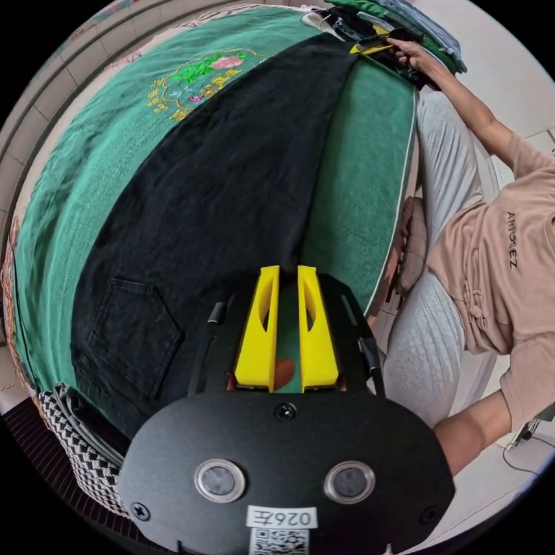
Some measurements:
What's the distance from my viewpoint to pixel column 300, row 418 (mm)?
46
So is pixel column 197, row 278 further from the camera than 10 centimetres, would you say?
Yes
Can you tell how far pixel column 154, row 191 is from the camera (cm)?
21.0
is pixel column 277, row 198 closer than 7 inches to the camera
No
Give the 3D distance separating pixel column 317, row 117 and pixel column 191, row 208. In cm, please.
26.9
